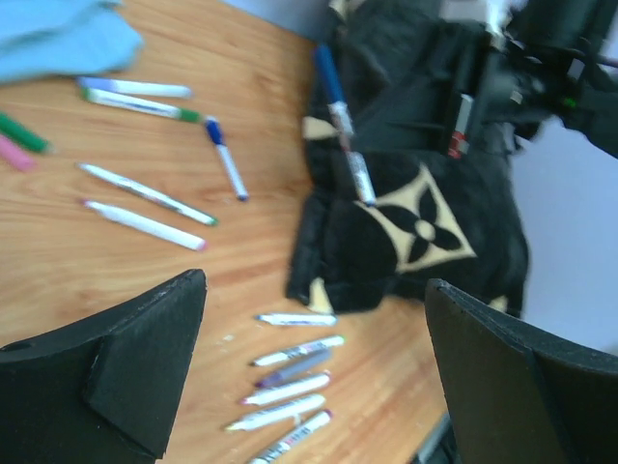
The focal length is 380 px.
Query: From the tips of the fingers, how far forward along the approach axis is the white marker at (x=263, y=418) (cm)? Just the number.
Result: 0.6
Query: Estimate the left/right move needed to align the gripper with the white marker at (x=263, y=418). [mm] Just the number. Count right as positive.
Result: -45
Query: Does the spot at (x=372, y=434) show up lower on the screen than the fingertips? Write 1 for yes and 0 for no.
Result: 1
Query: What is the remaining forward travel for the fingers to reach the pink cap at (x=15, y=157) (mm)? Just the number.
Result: 139
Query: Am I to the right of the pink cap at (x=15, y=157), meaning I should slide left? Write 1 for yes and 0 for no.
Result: 1
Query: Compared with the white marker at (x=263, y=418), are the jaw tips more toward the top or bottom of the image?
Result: top
